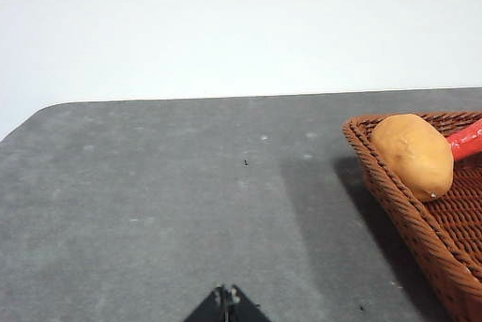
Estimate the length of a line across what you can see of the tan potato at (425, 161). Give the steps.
Real span ≈ 8.5 cm
Opposite edges: (385, 118), (450, 188)
Span in the image = sqrt((450 - 385)^2 + (188 - 118)^2) = 96 px
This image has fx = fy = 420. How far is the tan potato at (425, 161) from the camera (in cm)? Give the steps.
Distance = focal length * real span / span in the image = 420 * 8.5 / 96 = 37.2 cm
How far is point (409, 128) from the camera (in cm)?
37.8
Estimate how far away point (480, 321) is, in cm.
24.3
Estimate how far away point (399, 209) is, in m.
0.301
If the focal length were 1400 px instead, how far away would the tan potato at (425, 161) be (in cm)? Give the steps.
Distance = focal length * real span / span in the image = 1400 * 8.5 / 96 = 124.0 cm
